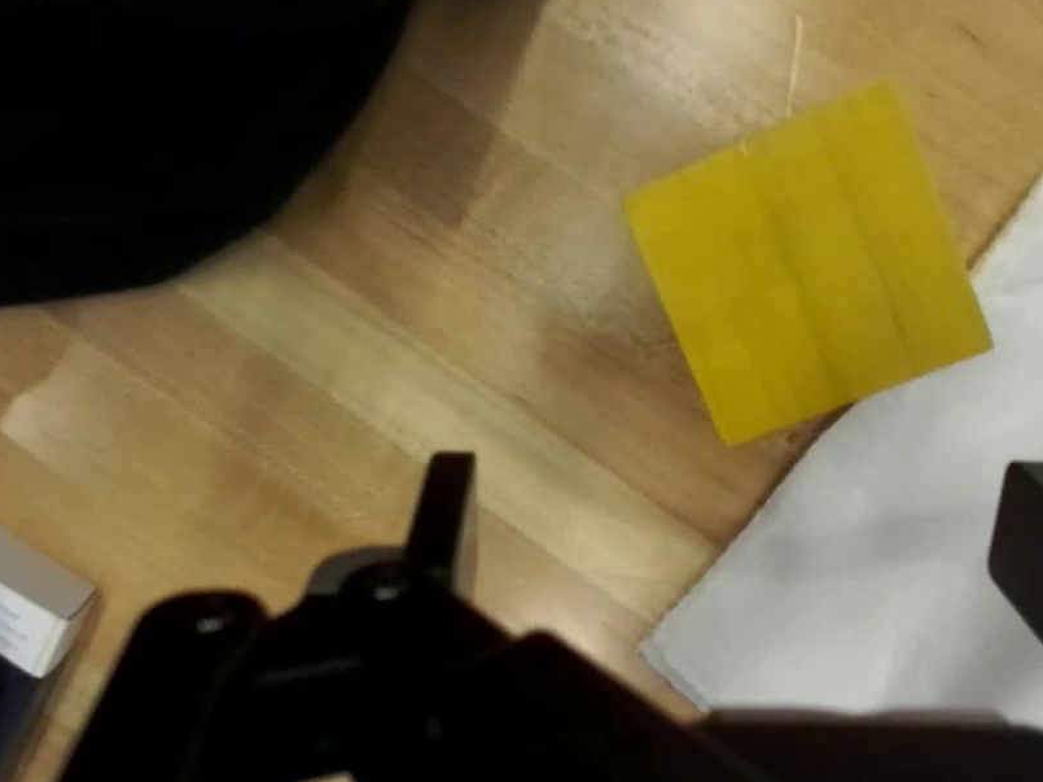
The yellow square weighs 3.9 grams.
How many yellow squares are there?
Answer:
One
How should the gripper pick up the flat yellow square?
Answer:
Pinch it by opposite edges
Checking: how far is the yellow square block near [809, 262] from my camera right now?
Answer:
165 mm, roughly.
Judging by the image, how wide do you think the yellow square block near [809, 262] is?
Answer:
Close to 50 mm.
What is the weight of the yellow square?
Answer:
The yellow square weighs 3.9 grams.
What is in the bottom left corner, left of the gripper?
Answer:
Part of a small box
